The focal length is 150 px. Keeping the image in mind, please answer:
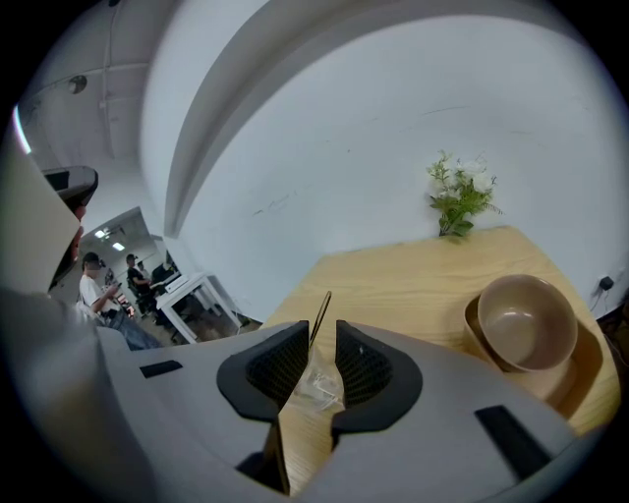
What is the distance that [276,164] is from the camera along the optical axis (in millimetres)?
455

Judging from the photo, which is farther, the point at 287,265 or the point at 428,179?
the point at 287,265

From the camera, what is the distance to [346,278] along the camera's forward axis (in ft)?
1.205

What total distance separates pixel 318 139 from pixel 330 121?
0.058 meters

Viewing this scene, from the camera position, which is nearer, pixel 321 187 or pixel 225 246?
pixel 321 187

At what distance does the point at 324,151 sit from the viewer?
37.0 cm

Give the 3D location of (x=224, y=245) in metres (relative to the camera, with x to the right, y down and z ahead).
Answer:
(-0.621, -0.028, 0.909)

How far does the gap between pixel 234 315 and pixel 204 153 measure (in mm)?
1565

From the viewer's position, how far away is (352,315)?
0.853 ft

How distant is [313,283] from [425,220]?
0.348 metres

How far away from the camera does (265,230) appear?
636 mm

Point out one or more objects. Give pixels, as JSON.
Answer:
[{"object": "plate", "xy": [582, 371]}, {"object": "brown bowl", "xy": [527, 323]}, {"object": "clear cup", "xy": [317, 384]}, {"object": "spoon", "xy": [321, 310]}]

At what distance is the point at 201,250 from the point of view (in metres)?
1.223

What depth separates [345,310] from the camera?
277 mm

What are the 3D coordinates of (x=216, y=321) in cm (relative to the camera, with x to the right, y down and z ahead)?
(-140.8, 102.3, 174.2)

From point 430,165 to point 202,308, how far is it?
3.083 m

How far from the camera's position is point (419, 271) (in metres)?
0.274

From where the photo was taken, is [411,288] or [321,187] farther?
[321,187]
